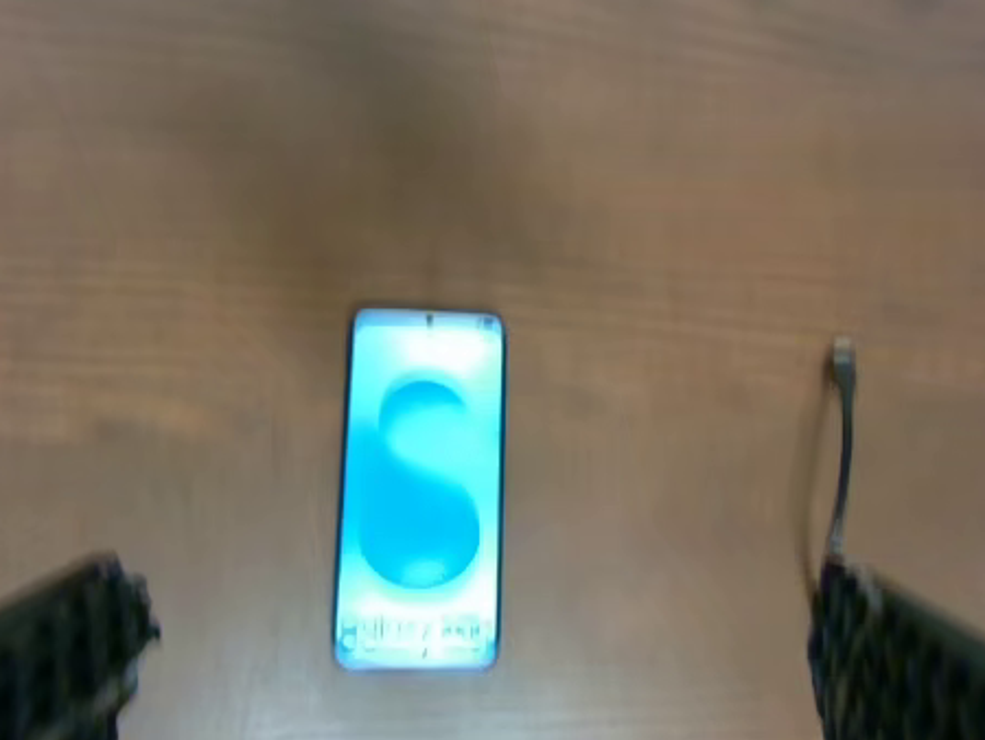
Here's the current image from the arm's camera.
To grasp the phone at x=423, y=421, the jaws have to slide left.
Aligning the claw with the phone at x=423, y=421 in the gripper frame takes 2.9 centimeters left and 10.3 centimeters down.
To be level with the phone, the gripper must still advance 21.5 centimeters.
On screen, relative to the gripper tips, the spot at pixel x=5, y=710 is lower.
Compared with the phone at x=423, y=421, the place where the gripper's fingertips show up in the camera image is lower.
